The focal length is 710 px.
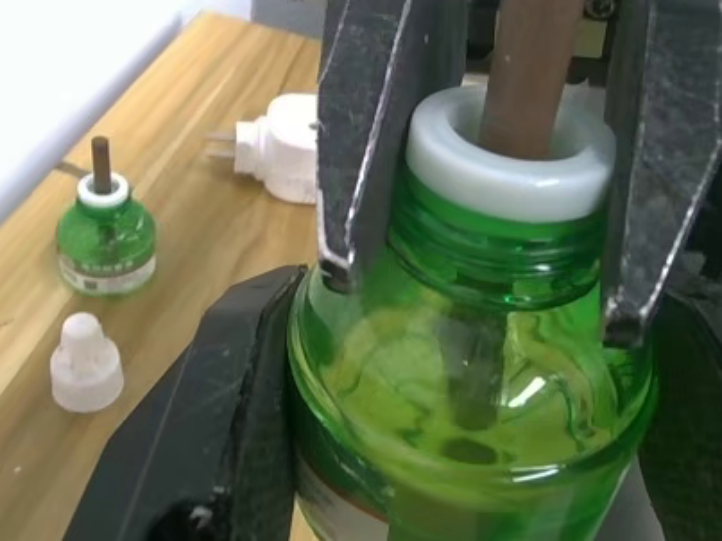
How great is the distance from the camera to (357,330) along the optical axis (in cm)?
7.4

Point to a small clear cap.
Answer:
(86, 362)

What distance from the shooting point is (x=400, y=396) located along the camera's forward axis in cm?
7.3

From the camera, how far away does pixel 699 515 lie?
0.069 m

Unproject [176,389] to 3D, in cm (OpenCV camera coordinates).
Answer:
(-1.7, 1.1, 6.8)

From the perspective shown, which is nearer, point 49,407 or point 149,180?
point 49,407

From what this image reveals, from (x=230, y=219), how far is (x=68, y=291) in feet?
0.275

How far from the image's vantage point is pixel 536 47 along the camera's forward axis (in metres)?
0.062

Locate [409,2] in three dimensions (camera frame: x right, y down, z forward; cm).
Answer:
(0.5, -2.9, 7.3)

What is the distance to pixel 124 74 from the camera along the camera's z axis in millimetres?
457

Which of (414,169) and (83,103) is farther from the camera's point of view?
(83,103)

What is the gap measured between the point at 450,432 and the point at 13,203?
353mm

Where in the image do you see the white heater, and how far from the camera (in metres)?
(276, 147), 0.355 metres

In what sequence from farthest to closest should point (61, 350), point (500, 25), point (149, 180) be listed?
point (149, 180) > point (61, 350) > point (500, 25)

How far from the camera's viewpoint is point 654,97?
0.219 feet

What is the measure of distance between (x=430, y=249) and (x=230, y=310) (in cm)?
2.3

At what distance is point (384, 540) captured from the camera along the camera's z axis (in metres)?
0.079

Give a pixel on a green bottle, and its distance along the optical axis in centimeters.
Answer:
(455, 459), 7.2 centimeters

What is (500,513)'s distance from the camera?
73mm

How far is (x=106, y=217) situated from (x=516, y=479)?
0.801 ft
